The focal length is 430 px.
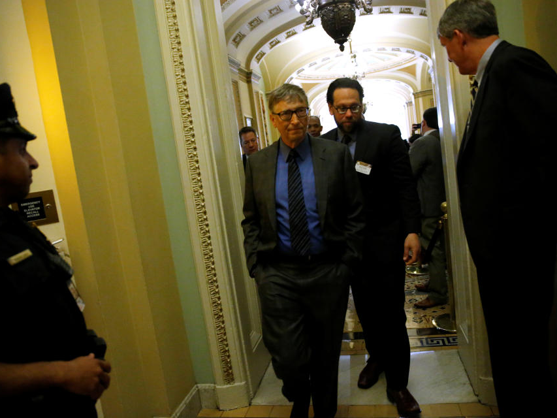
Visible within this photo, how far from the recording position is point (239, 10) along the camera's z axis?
282 inches

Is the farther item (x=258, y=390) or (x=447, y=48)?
(x=258, y=390)

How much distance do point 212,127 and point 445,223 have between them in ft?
6.66

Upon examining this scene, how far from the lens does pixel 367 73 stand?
17.0 meters

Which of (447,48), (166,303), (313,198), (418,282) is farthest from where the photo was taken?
(418,282)

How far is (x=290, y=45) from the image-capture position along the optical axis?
34.7ft

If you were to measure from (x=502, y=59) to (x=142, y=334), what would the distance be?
2072 millimetres

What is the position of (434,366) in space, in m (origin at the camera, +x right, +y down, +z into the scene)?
(1.02, 1.03, 2.80)

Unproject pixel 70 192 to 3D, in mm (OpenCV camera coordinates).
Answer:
(-939, -75, 1931)

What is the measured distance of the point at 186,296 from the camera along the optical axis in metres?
2.59

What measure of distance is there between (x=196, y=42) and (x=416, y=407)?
7.73 feet

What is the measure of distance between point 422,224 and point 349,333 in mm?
1255

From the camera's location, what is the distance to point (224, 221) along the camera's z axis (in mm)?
2512

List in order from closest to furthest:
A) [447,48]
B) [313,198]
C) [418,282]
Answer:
[447,48] < [313,198] < [418,282]

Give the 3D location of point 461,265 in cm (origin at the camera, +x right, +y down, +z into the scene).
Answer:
(106, 33, 249)

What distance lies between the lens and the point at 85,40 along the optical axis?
6.77 ft

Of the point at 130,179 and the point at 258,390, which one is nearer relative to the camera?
the point at 130,179

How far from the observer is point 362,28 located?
1055cm

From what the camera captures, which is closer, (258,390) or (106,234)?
(106,234)

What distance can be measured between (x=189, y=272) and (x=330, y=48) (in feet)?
33.0

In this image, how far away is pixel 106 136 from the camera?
2131 millimetres

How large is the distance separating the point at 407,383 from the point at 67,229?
6.58 feet

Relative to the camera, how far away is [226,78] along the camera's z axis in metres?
2.70
